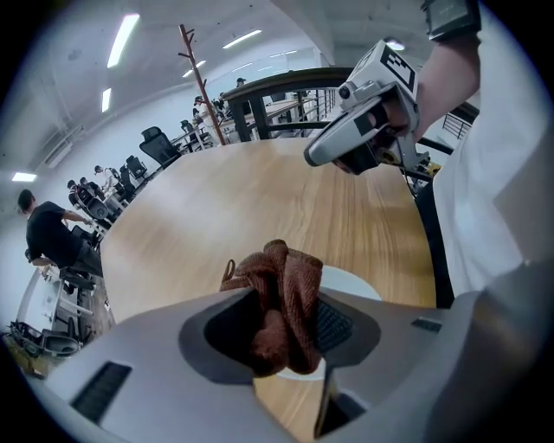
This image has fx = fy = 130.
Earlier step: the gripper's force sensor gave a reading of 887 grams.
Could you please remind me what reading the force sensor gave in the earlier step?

The force sensor gave a reading of 887 grams.

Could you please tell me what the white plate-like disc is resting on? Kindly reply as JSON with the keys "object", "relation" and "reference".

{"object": "white plate-like disc", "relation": "on", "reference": "table"}

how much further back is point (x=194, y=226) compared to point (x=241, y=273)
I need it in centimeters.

Roughly 16.3 centimeters

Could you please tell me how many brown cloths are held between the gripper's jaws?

One brown cloth.

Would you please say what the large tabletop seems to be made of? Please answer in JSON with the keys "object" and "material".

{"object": "tabletop", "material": "wood or wood-look laminate"}

